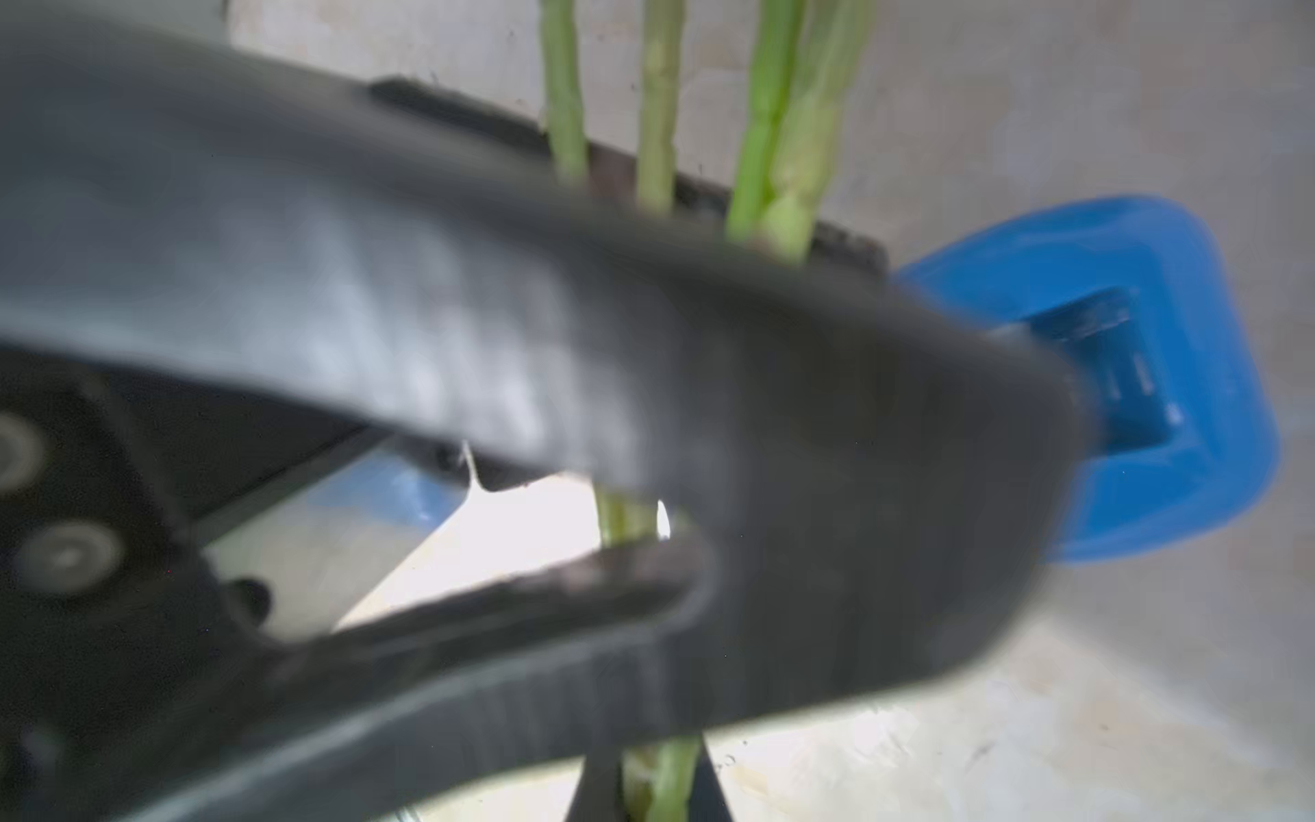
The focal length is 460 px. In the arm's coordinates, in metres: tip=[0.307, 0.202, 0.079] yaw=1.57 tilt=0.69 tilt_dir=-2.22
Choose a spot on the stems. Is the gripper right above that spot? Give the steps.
Stems: at (661, 776)
Spot straight below the gripper: (764, 579)
Offset right in the image: about 0.016 m (measured in the arm's xy plane; from this camera angle, the point appears left of the landing spot)
Offset up in the image: about 0.004 m
Image right, in the arm's axes = (cos(yaw), sin(yaw)) = (cos(1.57), sin(1.57)) = (0.001, 1.000)
Image up, in the arm's axes = (-sin(yaw), cos(yaw)) = (-1.000, 0.001)
Move = offset right * image right + offset up * image up = 0.016 * (0.001, 1.000) + 0.004 * (-1.000, 0.001) = (-0.004, 0.016) m
Target = tip + move = (0.307, 0.202) + (-0.004, 0.016) = (0.303, 0.218) m
Distance to move = sqrt((-0.004)^2 + 0.016^2) = 0.016 m
Lined up (within 0.02 m)? 0.016 < 0.02, so yes
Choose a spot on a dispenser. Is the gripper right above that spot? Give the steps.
Dispenser: at (1173, 400)
Spot straight below the gripper: (764, 579)
Offset right in the image: about 0.076 m
Offset up in the image: about 0.056 m
Image right, in the arm's axes = (cos(yaw), sin(yaw)) = (cos(1.57), sin(1.57)) = (0.001, 1.000)
Image up, in the arm's axes = (-sin(yaw), cos(yaw)) = (-1.000, 0.001)
Move = offset right * image right + offset up * image up = 0.076 * (0.001, 1.000) + 0.056 * (-1.000, 0.001) = (-0.056, 0.076) m
Target = tip + move = (0.307, 0.202) + (-0.056, 0.076) = (0.251, 0.278) m
Distance to move = sqrt((-0.056)^2 + 0.076^2) = 0.094 m
Lined up (within 0.02 m)? 0.094 >= 0.02, so no
